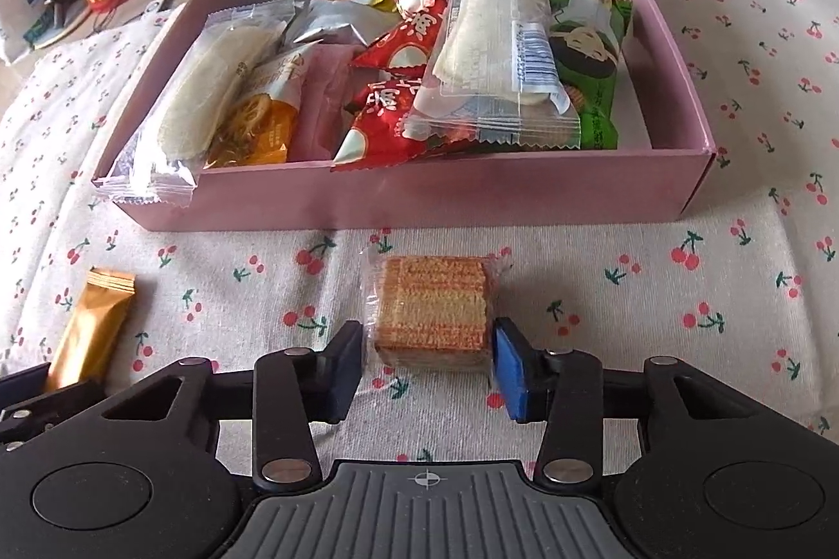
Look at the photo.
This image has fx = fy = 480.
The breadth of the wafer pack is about 36 mm.
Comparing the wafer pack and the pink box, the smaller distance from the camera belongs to the wafer pack.
